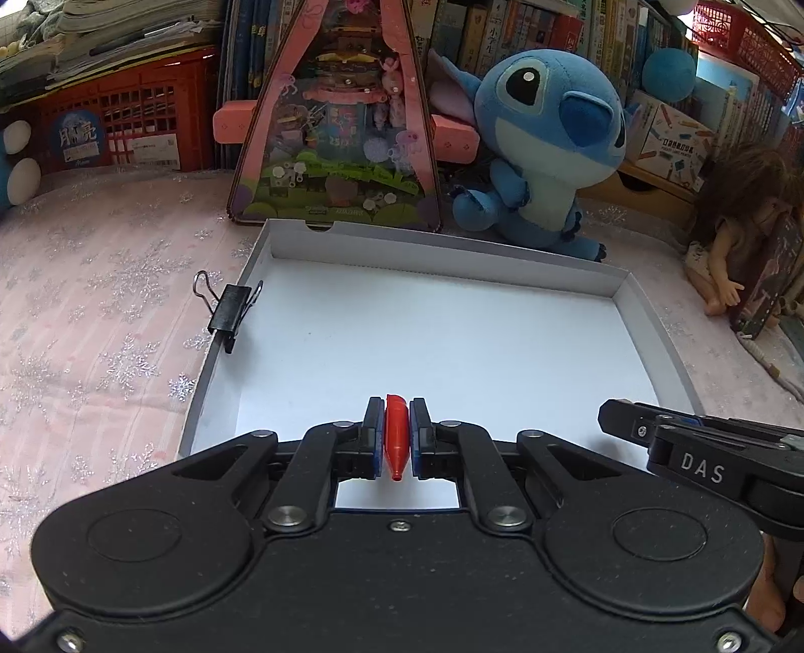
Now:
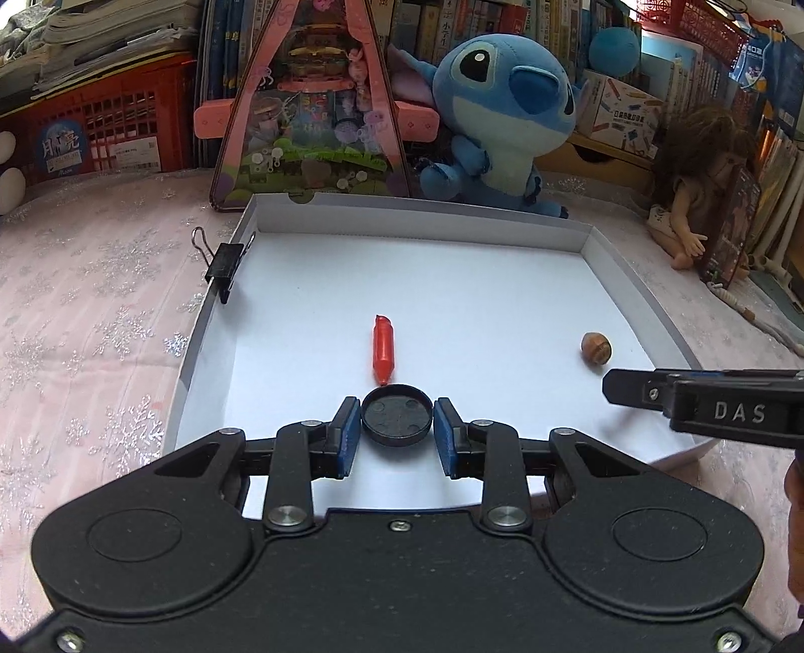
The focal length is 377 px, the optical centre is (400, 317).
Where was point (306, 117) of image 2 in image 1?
[333, 130]
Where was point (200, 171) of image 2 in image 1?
[220, 173]
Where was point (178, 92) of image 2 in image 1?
[199, 88]
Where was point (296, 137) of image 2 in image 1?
[322, 151]
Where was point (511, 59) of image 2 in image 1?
[564, 82]
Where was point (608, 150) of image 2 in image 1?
[652, 180]
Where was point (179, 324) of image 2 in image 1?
[185, 364]
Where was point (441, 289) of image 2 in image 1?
[463, 341]
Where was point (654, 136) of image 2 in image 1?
[701, 168]
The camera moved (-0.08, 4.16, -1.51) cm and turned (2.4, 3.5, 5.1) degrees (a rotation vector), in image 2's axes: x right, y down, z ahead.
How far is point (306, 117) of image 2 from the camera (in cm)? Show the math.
Same point in image 1: (333, 130)
Lens distortion: too large to triangulate
Depth by eye ≈ 27.8 cm
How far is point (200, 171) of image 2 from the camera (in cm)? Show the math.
Same point in image 1: (220, 173)
Lens distortion: too large to triangulate
Depth by eye ≈ 34.0 cm
